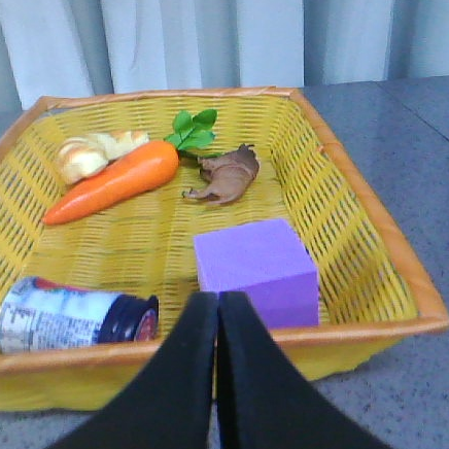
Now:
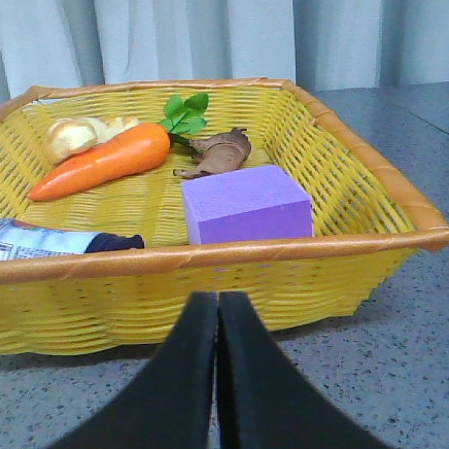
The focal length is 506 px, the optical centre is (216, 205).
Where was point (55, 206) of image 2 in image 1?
[69, 231]
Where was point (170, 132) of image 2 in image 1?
[179, 148]
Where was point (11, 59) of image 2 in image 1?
[17, 53]
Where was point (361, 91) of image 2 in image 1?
[370, 85]
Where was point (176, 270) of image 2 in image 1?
hidden
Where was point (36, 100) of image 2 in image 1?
[46, 111]
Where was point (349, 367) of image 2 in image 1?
hidden
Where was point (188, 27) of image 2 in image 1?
[196, 21]
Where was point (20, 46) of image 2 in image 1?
[25, 41]
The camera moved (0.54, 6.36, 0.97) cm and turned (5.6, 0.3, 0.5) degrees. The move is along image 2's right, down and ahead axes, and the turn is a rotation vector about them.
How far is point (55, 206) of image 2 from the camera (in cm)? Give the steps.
In image 1: (69, 231)
Lens distortion: small
Without the rotation = (69, 231) rotated by (-5.6, -0.3, -0.5) degrees = (65, 282)
Disparity in y = 282 - 206 = 76 px
Pixels from centre = 282 - 205 = 77 px
Depth = (focal length * move down - pixels from centre * move ahead) / disparity = (506 * 6.36 - 77 * 0.97) / 76 = (3218.16 - 74.69) / 76 = 3143.47 / 76 = 41.4 cm
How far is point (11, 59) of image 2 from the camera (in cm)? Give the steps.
In image 1: (17, 53)
Lens distortion: small
Without the rotation = (17, 53) rotated by (-5.6, -0.3, -0.5) degrees = (18, 107)
Disparity in y = 107 - 59 = 48 px
Pixels from centre = 107 - 205 = -98 px
Depth = (focal length * move down - pixels from centre * move ahead) / disparity = (506 * 6.36 - (-98) * 0.97) / 48 = (3218.16 - (-95.06)) / 48 = 3313.22 / 48 = 69.0 cm
